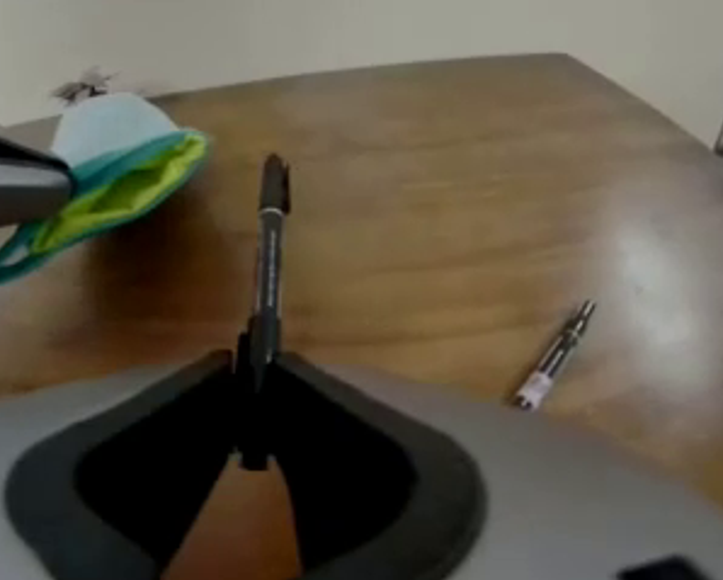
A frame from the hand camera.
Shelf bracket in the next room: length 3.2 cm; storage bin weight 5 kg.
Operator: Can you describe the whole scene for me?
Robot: A gripper with black fingers holds a dark pen pointing away from the camera above a brown wooden tabletop. A second pen lies on the right, and at the left a pale fabric item with a teal edge and lime-green lining sits next to a grey and black object. A plain pale wall is behind the table.
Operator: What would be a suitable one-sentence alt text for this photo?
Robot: A gripper holds a dark pen over a wooden table, with another pen and a teal and lime-green fabric item nearby.
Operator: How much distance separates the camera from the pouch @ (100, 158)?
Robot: ~0.157 metres
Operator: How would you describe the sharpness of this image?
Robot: Soft and slightly blurry
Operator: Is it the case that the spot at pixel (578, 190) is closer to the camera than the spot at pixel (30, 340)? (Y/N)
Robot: N
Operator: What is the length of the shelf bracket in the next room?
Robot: The shelf bracket is 3.2 cm long.
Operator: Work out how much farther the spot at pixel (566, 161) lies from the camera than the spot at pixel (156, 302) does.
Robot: ~0.089 metres
